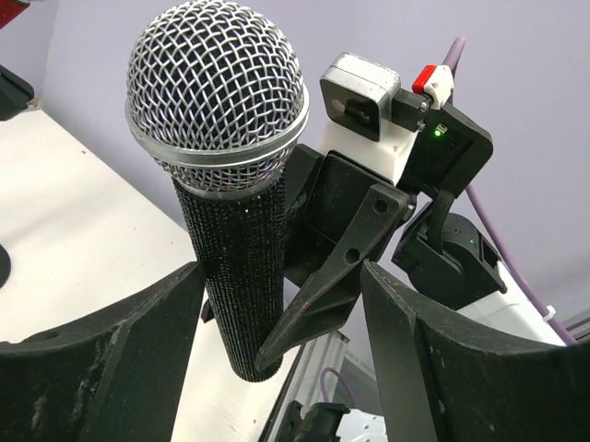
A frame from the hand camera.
the black microphone seen at <218, 106> lateral side = left
